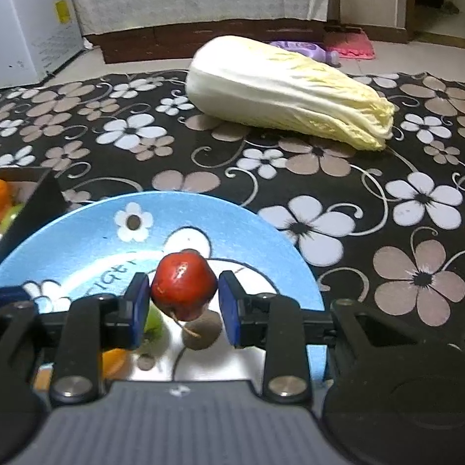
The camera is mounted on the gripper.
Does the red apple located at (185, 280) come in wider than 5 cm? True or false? False.
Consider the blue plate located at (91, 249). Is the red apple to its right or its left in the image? Right.
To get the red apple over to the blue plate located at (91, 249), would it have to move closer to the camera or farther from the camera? Farther.
